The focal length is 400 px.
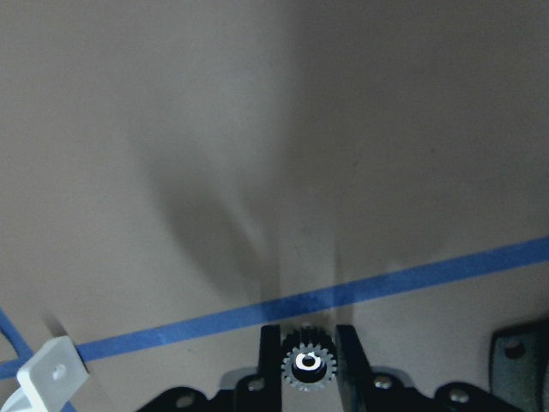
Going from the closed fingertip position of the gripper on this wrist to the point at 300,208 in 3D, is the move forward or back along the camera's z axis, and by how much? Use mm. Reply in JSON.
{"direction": "back", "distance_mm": 19}

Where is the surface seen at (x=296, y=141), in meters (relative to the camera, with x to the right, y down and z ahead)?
(0.006, -0.022, 0.132)

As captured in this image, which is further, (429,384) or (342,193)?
(429,384)

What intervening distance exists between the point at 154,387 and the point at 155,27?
0.504ft

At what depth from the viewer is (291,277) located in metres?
0.153

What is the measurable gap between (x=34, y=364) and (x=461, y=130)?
0.181 m

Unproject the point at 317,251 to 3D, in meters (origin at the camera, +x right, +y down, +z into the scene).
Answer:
(0.015, 0.016, 0.148)

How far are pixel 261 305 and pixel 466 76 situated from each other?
108 millimetres

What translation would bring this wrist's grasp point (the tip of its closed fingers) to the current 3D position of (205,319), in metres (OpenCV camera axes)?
(-0.042, -0.011, 0.005)

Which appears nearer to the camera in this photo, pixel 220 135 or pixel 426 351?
pixel 220 135

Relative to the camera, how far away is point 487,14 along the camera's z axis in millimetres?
112

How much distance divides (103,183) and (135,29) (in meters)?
0.055

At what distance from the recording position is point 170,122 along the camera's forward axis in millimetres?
133

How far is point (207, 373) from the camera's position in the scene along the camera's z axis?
178 millimetres

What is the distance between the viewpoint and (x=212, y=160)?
0.137 m

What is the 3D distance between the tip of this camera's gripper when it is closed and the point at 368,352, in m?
0.026

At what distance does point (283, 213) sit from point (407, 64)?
0.063 m

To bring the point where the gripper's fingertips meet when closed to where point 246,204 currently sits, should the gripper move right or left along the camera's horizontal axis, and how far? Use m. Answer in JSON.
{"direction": "left", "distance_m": 0.023}

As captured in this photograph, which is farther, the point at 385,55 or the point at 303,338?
the point at 303,338

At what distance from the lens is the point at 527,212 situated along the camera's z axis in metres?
0.133

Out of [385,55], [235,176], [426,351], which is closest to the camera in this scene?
[385,55]

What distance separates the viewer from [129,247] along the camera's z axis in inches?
6.11

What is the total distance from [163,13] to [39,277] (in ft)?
0.388

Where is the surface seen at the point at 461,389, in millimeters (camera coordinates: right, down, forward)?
(49, 48, 105)

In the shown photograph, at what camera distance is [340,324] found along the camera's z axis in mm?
159

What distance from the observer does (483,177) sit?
0.130 metres

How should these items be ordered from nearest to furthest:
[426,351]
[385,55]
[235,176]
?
[385,55]
[235,176]
[426,351]
